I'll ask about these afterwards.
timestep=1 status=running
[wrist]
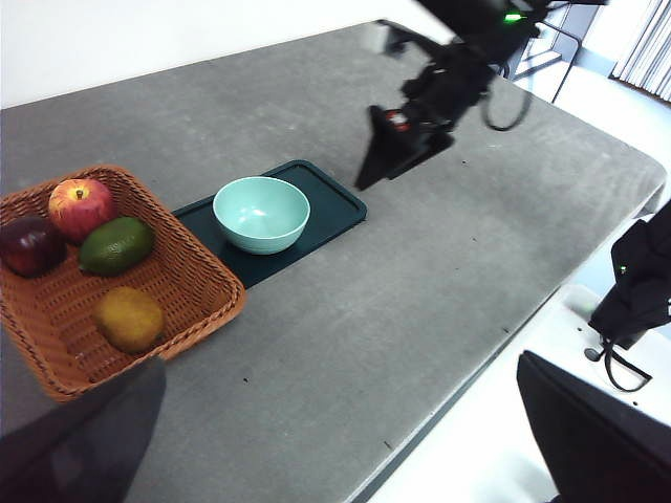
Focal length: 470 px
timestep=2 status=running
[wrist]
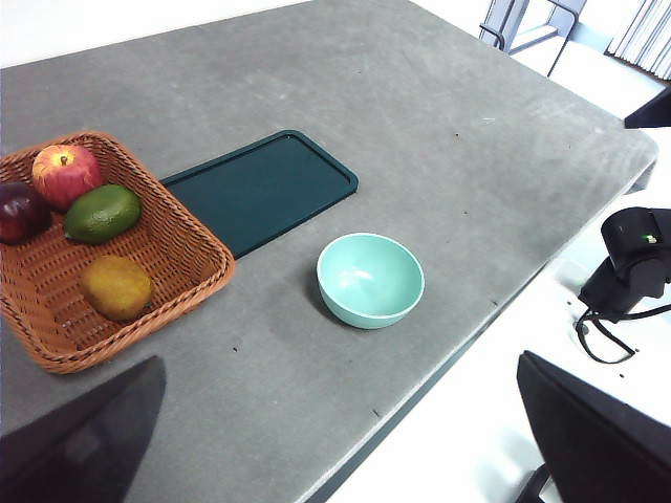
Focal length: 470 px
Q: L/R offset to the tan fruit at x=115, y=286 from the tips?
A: 219mm left.
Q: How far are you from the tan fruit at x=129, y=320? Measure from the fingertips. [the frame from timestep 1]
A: 403mm.
